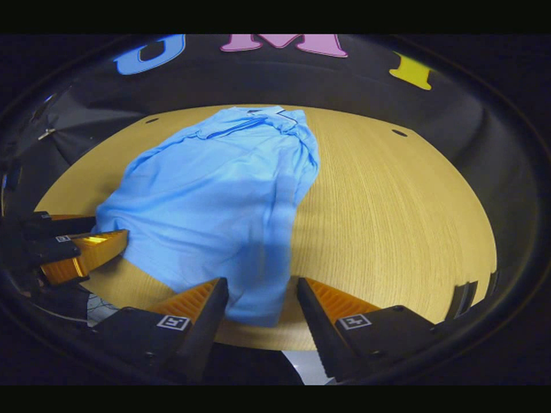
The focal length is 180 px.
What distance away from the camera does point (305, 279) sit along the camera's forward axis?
0.14 metres

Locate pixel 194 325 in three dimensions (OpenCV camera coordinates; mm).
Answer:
(-40, 69, 61)

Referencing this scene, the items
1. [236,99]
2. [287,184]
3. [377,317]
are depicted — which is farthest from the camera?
[236,99]

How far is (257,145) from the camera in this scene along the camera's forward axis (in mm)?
304

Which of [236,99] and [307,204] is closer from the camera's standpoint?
[307,204]

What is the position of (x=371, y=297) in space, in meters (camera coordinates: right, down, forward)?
(0.110, 0.109, 0.141)

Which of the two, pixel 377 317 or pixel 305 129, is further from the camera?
pixel 305 129

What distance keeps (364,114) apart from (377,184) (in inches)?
20.15

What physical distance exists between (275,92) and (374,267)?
0.67 metres

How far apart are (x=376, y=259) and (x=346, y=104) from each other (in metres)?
0.65

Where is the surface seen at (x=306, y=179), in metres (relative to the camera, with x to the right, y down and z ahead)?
(0.046, -0.045, 0.251)

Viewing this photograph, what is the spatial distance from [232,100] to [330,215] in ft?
2.15

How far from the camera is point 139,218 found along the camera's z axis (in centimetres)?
19.1

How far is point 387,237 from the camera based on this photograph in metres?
0.19

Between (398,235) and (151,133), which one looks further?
(151,133)

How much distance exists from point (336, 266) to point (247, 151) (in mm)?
248

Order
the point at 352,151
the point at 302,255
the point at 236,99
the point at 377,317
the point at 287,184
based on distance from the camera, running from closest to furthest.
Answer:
the point at 377,317, the point at 302,255, the point at 287,184, the point at 352,151, the point at 236,99

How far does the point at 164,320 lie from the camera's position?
5.5 centimetres

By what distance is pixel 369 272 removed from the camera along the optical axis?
16.2 centimetres

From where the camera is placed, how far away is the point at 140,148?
13.77 inches

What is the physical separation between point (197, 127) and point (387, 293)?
1.756 ft

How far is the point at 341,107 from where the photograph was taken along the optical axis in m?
0.53

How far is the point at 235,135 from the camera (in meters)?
0.34
